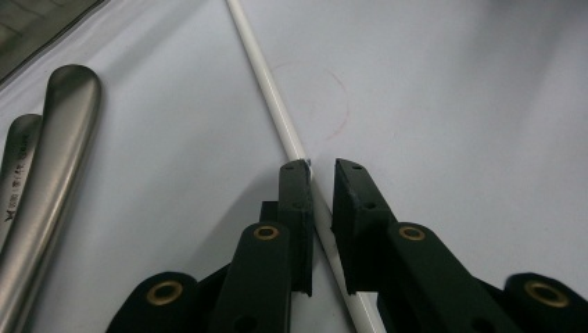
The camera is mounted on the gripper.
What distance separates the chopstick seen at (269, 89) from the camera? About 12.5 cm.
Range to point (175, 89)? About 12.0 cm.
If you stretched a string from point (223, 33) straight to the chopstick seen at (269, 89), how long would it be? About 3.4 cm.
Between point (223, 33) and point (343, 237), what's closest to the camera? Point (343, 237).
